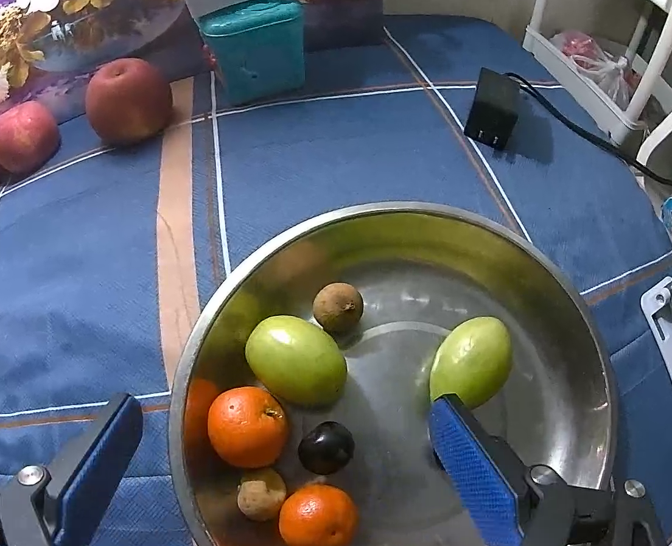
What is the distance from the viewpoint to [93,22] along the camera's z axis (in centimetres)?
24.2

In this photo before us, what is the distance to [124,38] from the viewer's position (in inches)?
10.60

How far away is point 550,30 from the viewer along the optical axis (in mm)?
399

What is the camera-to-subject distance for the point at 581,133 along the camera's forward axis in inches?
11.75

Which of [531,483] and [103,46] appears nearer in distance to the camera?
[531,483]

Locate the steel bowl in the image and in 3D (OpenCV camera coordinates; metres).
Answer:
[406,217], at (0.040, -0.032, 0.208)

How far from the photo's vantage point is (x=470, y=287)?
0.712 feet

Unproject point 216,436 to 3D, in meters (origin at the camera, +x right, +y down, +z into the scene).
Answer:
(-0.052, 0.073, 0.149)

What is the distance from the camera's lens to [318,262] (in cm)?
20.7

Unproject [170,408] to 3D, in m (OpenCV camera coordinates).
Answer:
(-0.076, 0.063, 0.154)

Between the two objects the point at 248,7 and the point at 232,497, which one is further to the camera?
the point at 248,7

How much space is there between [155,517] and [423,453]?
0.149 m

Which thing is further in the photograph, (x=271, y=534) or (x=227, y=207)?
(x=227, y=207)

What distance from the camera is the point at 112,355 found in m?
0.191

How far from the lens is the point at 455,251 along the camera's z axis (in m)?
0.214

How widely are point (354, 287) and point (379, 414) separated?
0.241 ft

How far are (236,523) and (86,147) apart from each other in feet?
1.105

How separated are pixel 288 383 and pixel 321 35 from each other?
1.118ft
